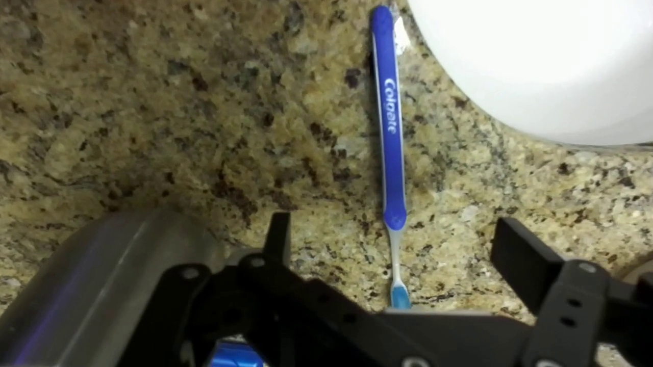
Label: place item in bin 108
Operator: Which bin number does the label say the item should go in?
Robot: The item should go in bin 108.
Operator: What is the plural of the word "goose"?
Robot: Geese
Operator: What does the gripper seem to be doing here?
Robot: It seems to be reaching toward a toothbrush, perhaps to pick it up.
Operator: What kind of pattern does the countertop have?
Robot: The countertop has a speckled, stone-like pattern.
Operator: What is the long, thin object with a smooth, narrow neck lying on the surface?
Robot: It is a toothbrush.
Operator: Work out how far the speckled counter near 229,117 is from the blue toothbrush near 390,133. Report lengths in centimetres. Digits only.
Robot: 7.9
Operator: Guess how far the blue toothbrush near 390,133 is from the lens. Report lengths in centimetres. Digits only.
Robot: 17.7
